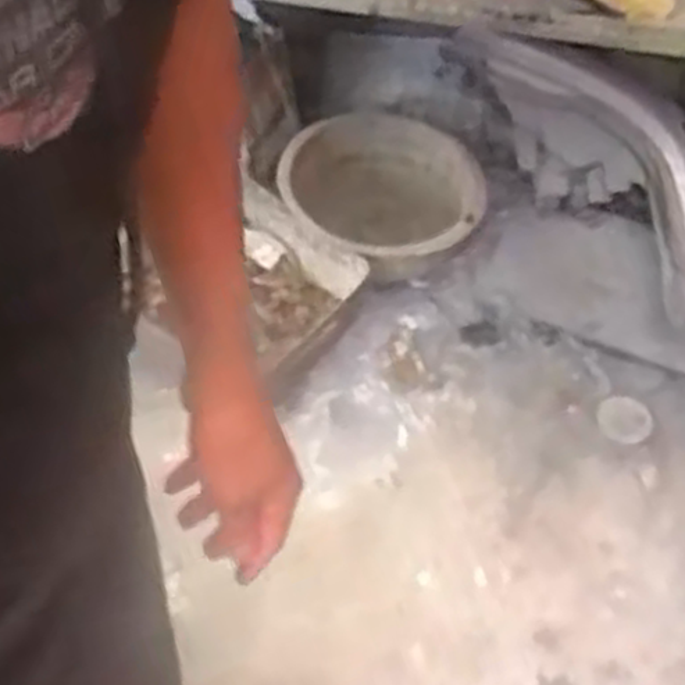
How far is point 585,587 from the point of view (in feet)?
4.66

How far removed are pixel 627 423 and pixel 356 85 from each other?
27.65 inches

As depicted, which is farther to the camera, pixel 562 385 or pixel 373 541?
pixel 562 385

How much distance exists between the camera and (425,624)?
1.36m

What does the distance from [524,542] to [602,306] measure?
423 mm

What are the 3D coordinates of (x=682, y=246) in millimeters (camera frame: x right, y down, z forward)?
(467, -131, 1484)

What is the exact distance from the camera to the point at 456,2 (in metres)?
1.28

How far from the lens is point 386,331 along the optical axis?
1566 mm

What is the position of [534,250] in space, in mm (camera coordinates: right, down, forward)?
(299, -143, 1680)

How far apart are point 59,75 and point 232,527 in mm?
420

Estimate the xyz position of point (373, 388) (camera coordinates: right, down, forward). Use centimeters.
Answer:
(4.3, 6.6, 152.3)

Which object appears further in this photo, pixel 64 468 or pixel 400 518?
pixel 400 518

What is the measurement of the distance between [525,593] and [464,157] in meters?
0.67

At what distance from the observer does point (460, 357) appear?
1.57m

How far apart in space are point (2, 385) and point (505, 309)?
132.3 centimetres

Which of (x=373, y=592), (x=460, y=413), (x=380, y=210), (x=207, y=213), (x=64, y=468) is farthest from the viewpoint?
(x=380, y=210)

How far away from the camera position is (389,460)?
57.86 inches

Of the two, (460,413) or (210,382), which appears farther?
(460,413)

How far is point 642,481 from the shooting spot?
1.50 metres

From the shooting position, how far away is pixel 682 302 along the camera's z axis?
1515 millimetres

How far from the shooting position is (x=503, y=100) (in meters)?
1.60

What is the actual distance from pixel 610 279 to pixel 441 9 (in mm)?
569

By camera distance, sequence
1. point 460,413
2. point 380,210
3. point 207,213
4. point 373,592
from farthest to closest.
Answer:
1. point 380,210
2. point 460,413
3. point 373,592
4. point 207,213
